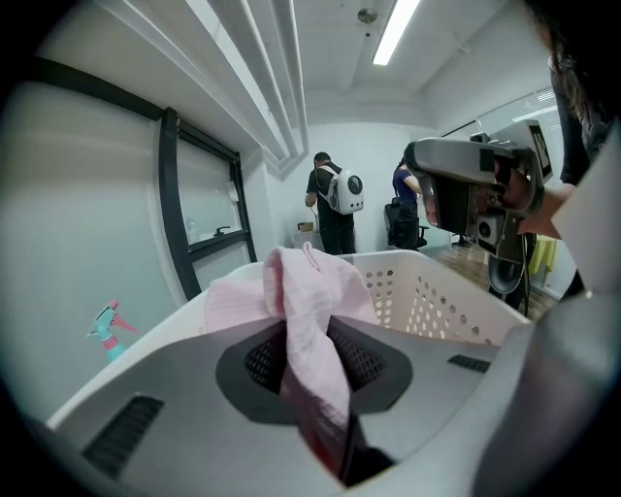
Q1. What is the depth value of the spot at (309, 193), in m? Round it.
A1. 1.55m

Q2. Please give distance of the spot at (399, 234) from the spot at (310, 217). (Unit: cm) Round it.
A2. 148cm

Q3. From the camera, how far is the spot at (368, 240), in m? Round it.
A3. 2.55m

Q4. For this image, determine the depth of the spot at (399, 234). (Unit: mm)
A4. 2055mm

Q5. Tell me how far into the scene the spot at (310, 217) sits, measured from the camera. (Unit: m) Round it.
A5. 2.50m

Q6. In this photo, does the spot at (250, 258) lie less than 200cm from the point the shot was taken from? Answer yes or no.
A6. Yes

